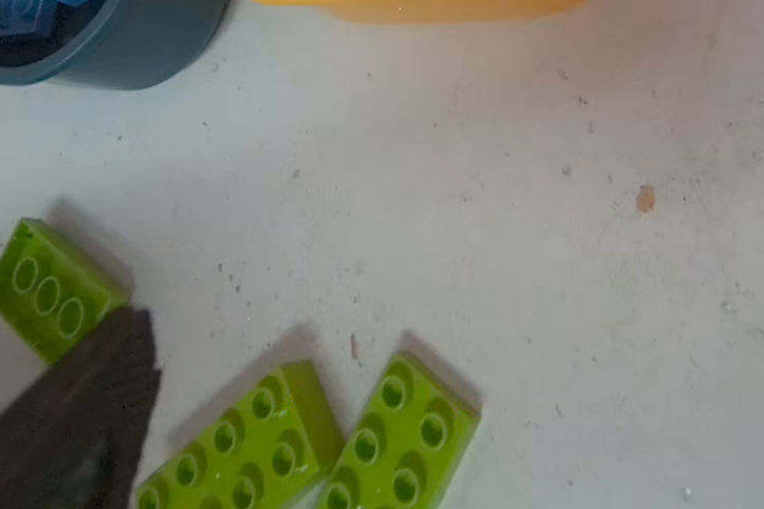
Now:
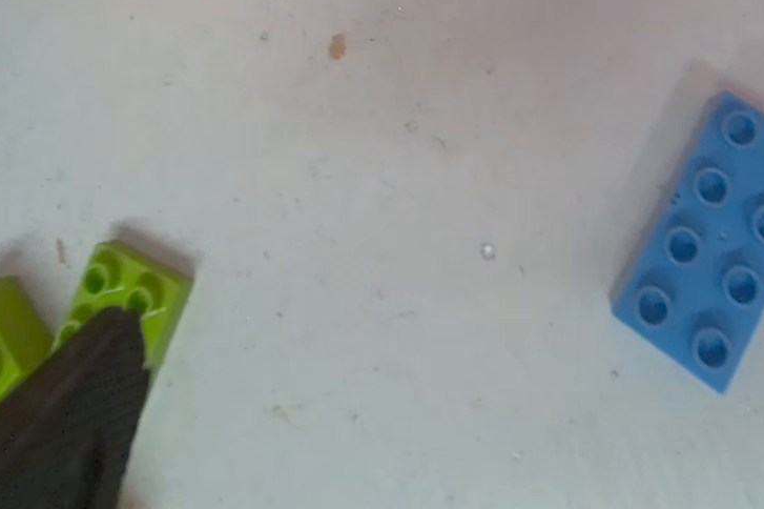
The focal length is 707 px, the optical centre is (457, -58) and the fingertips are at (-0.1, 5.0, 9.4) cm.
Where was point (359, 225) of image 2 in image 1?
[662, 406]
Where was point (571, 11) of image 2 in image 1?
out of view
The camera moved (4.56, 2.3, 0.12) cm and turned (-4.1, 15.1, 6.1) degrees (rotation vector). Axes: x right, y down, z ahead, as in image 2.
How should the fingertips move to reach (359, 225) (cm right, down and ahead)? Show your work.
Same point in image 1: (662, 406)
Lens distortion: small
Without the rotation = (662, 406) rotated by (4.1, -15.1, -6.1) degrees = (507, 305)
Disparity in x = 507 − 359 = 148 px
Pixels from centre = 507 − 457 = 50 px
Depth = (focal length × move right − pixels from centre × move ahead) / disparity = (707 × 4.56 − 50 × 0.12) / 148 = (3223.92 − 6) / 148 = 3217.92 / 148 = 21.7 cm
Right of the camera ≈ -3.0 cm
Down from the camera ≈ 8.1 cm
From the fingertips = (right, down, depth) − fingertips = (-3.0, 8.1, 21.7) − (-0.1, 5.0, 9.4) = (-2.9, 3.1, 12.3) cm
Between the fingers? no
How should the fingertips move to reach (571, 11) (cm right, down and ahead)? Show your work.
Same point in image 1: out of view, so can't triangulate
Depth ≈ 22.6 cm
Right of the camera = (x − centre x) × depth / focal length = (571 − 457) × 22.6 / 707 = 3.6 cm
Down from the camera = (y − centre y) × depth / focal length = (11 − (-58)) × 22.6 / 707 = 2.2 cm
From the fingertips = (right, down, depth) − fingertips = (3.6, 2.2, 22.6) − (-0.1, 5.0, 9.4) = (3.7, -2.8, 13.2) cm
Between the fingers? no
